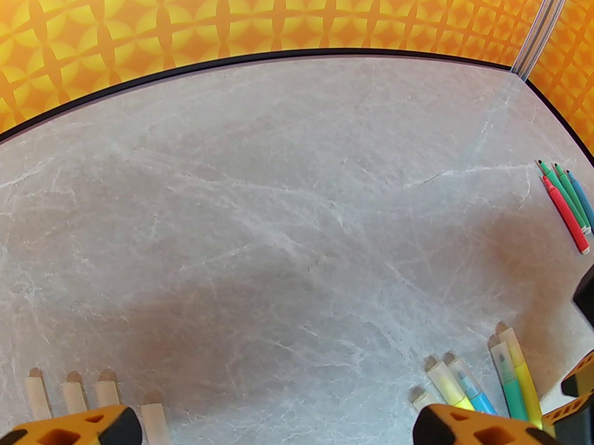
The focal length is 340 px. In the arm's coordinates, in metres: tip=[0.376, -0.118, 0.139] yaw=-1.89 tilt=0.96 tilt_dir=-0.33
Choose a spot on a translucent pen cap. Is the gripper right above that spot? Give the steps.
Translucent pen cap: pixel (500, 353)
Going straight down, the gripper lands at: (248, 418)
Error right in the image ≈ 0.215 m
Error up in the image ≈ 0.028 m
Image right, in the arm's axes = (cos(yaw), sin(yaw)) = (cos(-1.89), sin(-1.89)) = (-0.314, -0.949)
Image up, in the arm's axes = (-sin(yaw), cos(yaw)) = (0.949, -0.314)
Move = error right · image right + error up · image up = 0.215 · (-0.314, -0.949) + 0.028 · (0.949, -0.314) = (-0.041, -0.213) m
Goal = tip + move = (0.376, -0.118) + (-0.041, -0.213) = (0.335, -0.331) m
Length of the move = √((-0.041)² + (-0.213)²) = 0.217 m
Lined up (within 0.02 m)? 0.217 ≥ 0.02, so no
